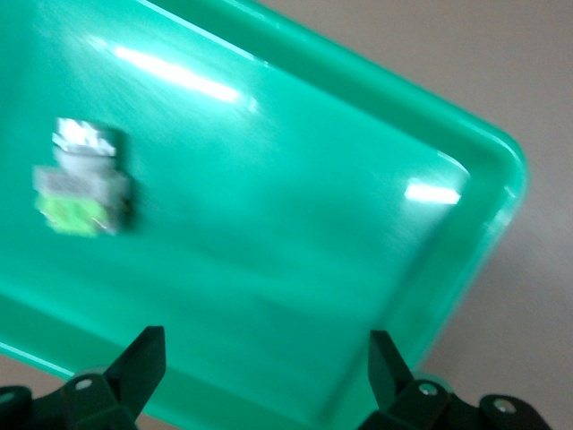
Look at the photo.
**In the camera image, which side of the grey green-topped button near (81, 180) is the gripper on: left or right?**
right

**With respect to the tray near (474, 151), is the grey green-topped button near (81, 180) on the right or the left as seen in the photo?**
left

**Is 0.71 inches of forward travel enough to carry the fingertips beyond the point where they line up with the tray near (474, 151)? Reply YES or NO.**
NO

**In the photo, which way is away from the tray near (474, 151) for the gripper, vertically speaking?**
down

